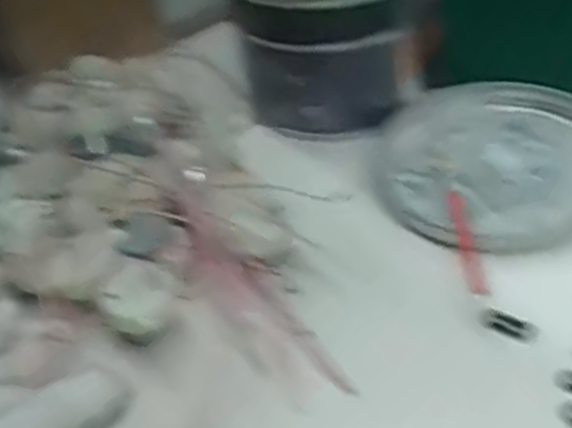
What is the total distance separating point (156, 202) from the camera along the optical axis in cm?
38.1

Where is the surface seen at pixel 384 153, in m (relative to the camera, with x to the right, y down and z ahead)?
(0.056, -0.035, 0.423)

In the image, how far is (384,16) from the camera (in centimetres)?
40.8

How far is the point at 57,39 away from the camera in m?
0.574

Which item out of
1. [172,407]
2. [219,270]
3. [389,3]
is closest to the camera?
[172,407]

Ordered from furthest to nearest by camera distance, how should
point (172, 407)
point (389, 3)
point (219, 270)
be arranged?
point (389, 3) → point (219, 270) → point (172, 407)

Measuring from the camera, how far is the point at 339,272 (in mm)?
348

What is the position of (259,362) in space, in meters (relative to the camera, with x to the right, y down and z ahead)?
(-0.011, 0.064, 0.320)

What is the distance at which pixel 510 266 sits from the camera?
1.126 ft

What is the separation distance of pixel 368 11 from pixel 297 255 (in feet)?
0.471

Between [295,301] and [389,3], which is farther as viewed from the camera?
[389,3]

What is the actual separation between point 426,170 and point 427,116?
0.037m

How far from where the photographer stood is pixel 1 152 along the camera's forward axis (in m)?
0.422

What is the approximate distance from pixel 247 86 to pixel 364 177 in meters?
0.093

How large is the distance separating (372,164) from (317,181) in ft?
0.109

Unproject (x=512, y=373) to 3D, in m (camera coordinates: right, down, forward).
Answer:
(0.093, 0.066, 0.304)

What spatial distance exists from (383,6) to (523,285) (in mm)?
171

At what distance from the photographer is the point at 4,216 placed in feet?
1.253

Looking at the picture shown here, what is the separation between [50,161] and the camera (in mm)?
419

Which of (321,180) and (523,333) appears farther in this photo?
(321,180)

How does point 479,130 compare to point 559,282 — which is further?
point 479,130

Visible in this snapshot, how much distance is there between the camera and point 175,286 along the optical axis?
1.138 feet

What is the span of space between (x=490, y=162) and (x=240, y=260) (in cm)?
14.8
